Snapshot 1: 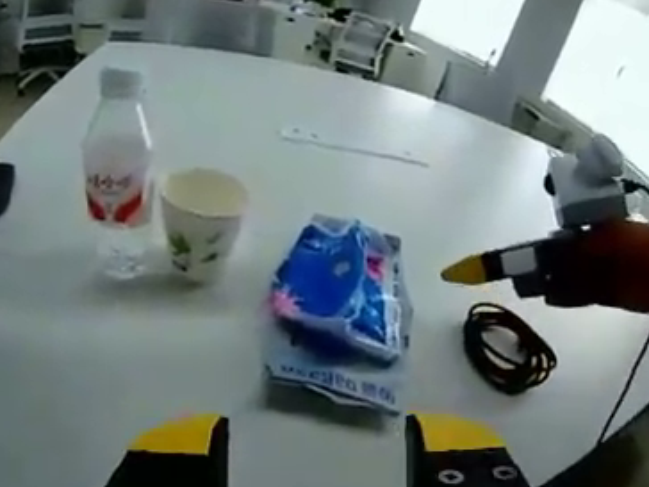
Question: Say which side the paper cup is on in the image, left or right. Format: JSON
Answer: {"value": "left"}

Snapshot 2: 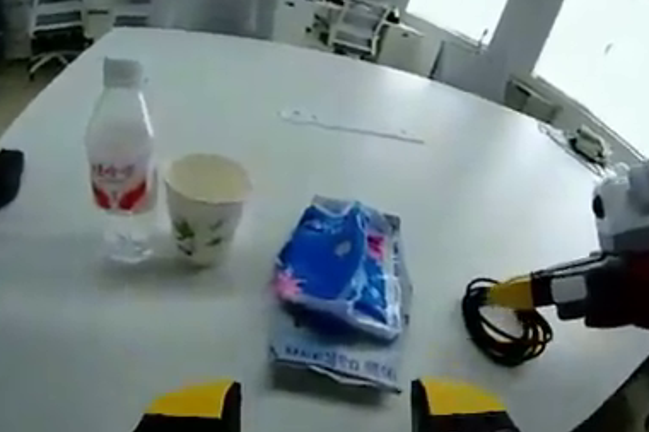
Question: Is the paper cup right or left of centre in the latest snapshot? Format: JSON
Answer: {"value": "left"}

